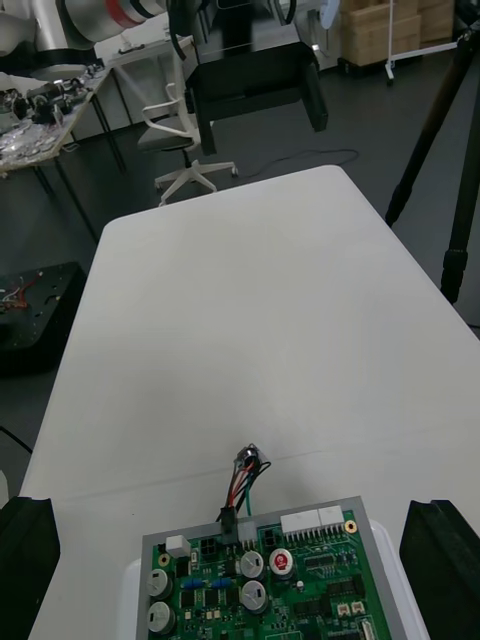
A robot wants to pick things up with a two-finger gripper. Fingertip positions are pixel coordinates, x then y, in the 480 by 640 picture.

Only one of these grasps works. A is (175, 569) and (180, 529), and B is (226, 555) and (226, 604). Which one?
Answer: A

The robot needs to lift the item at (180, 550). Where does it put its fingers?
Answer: [[179, 571], [181, 527]]

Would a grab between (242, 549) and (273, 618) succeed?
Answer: Yes

